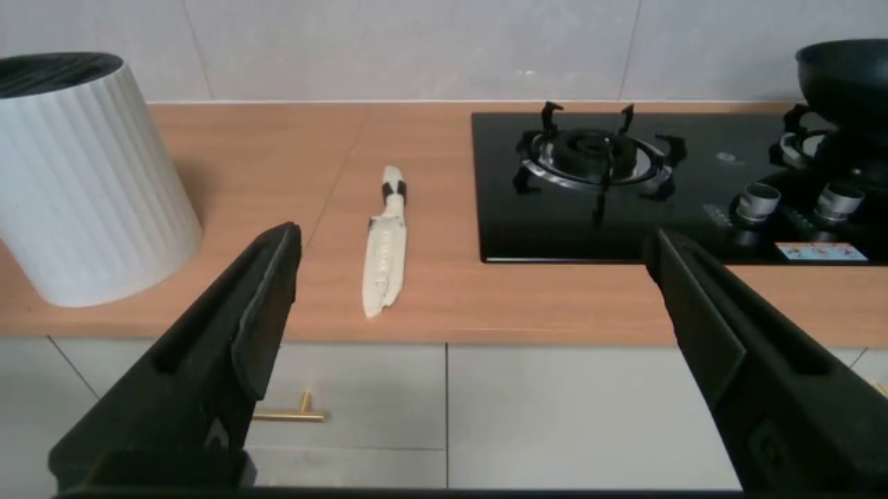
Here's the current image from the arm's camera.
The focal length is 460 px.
So how far away from us is the bottom drawer handle at (292, 415) in this picture?
roughly 53.3 cm

For a two-finger grasp, how wide is the pale knife-like utensil at (386, 237)?
roughly 4.1 cm

